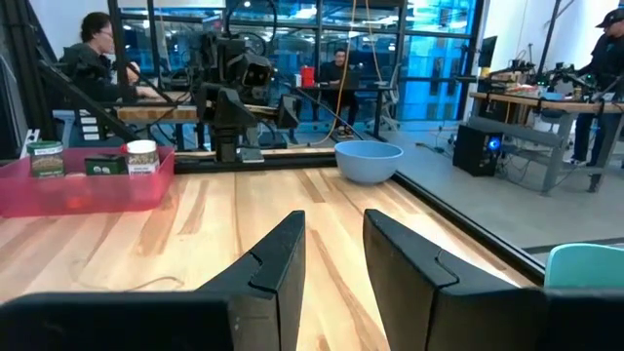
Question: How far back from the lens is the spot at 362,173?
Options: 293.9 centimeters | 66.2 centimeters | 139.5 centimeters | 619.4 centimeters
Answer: 66.2 centimeters

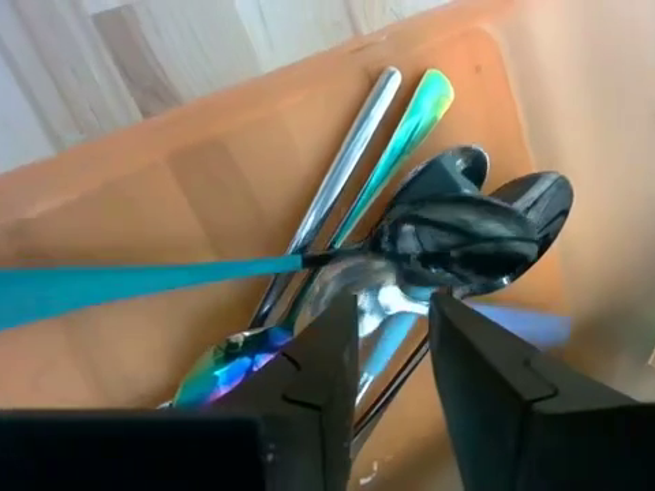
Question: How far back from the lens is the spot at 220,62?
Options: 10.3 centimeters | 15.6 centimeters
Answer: 15.6 centimeters

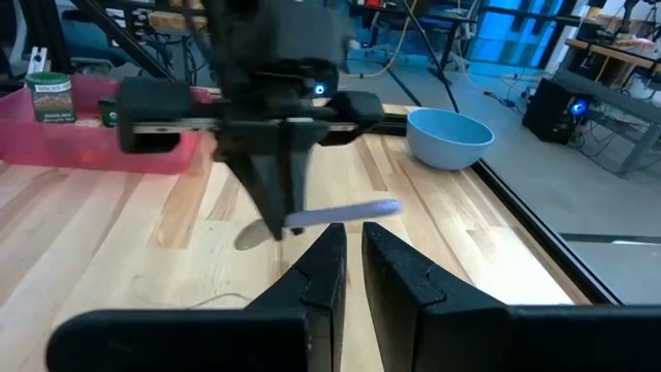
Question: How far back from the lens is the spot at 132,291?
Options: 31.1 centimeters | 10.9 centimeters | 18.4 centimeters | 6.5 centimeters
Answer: 31.1 centimeters

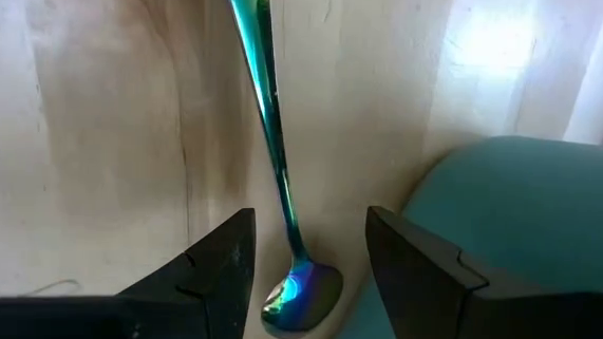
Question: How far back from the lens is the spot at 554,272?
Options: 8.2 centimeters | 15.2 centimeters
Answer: 8.2 centimeters

